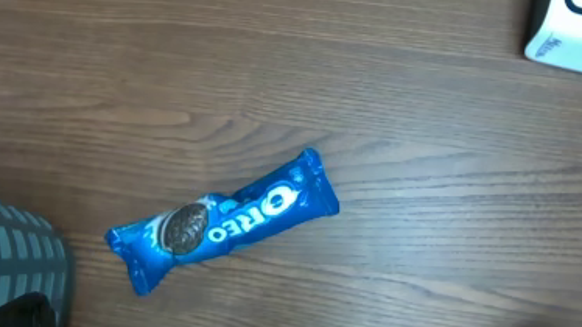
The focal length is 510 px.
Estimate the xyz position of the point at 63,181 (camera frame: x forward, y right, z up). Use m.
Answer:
(0.472, -0.208, -0.016)

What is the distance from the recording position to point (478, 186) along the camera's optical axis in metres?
0.455

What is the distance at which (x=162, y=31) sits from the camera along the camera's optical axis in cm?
49.1

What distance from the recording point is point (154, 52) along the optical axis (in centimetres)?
48.8

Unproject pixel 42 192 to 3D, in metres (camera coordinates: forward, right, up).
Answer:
(0.472, -0.226, -0.026)

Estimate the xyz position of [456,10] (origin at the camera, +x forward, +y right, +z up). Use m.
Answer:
(0.482, 0.162, 0.150)

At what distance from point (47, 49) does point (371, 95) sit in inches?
12.38

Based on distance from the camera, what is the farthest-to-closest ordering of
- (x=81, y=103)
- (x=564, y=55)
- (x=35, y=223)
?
(x=81, y=103)
(x=564, y=55)
(x=35, y=223)

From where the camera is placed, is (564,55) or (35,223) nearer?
(35,223)

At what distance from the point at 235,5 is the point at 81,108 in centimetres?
17.6

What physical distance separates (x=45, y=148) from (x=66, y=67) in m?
0.079

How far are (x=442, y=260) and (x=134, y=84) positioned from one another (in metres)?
0.328

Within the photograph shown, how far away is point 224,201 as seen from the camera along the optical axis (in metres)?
0.435

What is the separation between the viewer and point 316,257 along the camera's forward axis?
45.2 centimetres

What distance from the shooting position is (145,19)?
49.3 cm

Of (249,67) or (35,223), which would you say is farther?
(249,67)

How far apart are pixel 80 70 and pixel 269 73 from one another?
182 millimetres

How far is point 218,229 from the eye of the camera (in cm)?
42.9

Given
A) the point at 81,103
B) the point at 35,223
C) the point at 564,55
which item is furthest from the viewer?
the point at 81,103

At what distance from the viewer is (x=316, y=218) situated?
0.457m

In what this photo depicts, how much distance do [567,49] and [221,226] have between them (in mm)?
341

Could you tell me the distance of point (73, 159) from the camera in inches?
18.70
